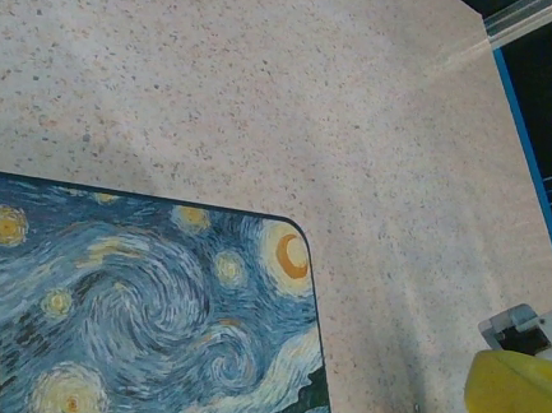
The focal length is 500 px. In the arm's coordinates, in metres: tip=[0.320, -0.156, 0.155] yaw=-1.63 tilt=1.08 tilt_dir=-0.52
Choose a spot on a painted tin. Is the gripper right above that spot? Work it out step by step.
Painted tin: at (125, 333)
Spot straight below the gripper: (69, 388)
Error right in the picture ≈ 0.016 m
Error up in the picture ≈ 0.017 m
Picture right, in the arm's axes = (cos(yaw), sin(yaw)) = (cos(-1.63), sin(-1.63)) = (-0.059, -0.998)
Picture up, in the arm's axes = (-sin(yaw), cos(yaw)) = (0.998, -0.059)
Move = error right × picture right + error up × picture up = 0.016 × (-0.059, -0.998) + 0.017 × (0.998, -0.059) = (0.016, -0.017) m
New position = tip + move = (0.320, -0.156) + (0.016, -0.017) = (0.336, -0.173) m
Length of the move = √(0.016² + (-0.017)²) = 0.023 m
Lined up (within 0.02 m)? 0.023 ≥ 0.02, so no
